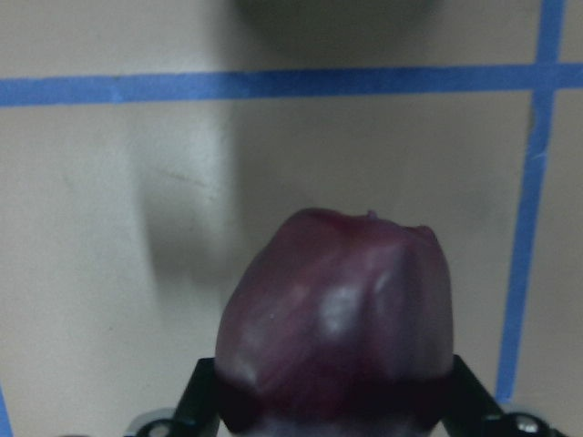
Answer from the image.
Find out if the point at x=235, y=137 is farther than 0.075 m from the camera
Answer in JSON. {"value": true}
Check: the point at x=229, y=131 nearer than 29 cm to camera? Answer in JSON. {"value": true}
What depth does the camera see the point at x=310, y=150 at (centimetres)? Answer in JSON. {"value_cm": 16.6}
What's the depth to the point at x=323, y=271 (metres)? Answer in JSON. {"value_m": 0.121}
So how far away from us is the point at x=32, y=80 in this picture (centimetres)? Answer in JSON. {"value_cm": 14.9}
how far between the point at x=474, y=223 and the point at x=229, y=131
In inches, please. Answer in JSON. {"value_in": 4.3}
